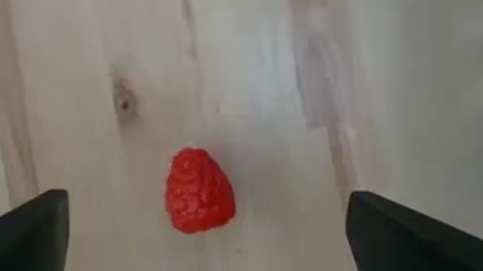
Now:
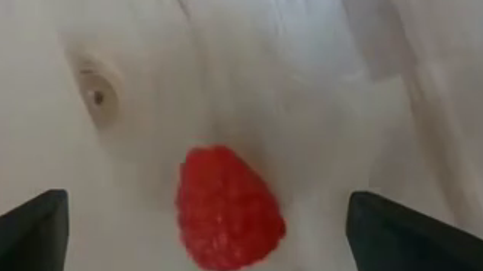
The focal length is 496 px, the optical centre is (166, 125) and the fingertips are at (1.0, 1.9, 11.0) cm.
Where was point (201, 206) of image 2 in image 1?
[181, 186]
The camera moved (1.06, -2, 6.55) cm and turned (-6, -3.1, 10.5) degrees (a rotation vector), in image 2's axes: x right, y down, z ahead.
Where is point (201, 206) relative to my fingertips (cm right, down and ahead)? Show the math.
Match in image 1: (181, 186)
Lens distortion: small
With the camera's turn undone = (181, 186) rotated by (6, 3.1, -10.5) degrees = (214, 128)
Disparity in y = 128 − 206 = -78 px
Pixels from centre = 128 − 125 = 3 px
Depth = (focal length × move down − pixels from centre × move ahead) ÷ disparity = (496 × (-2) − 3 × 6.55) ÷ (-78) = (-992 − 19.65) ÷ (-78) = -1011.65 ÷ (-78) = 13.0 cm
Right of the camera = (x − centre x) × depth ÷ focal length = (201 − 166) × 13.0 ÷ 496 = 0.9 cm
Down from the camera = (y − centre y) × depth ÷ focal length = (206 − 125) × 13.0 ÷ 496 = 2.1 cm
From the fingertips = (right, down, depth) − fingertips = (0.9, 2.1, 13.0) − (1.0, 1.9, 11.0) = (-0.1, 0.2, 2.0) cm
Would closing now pinch that exact spot? no
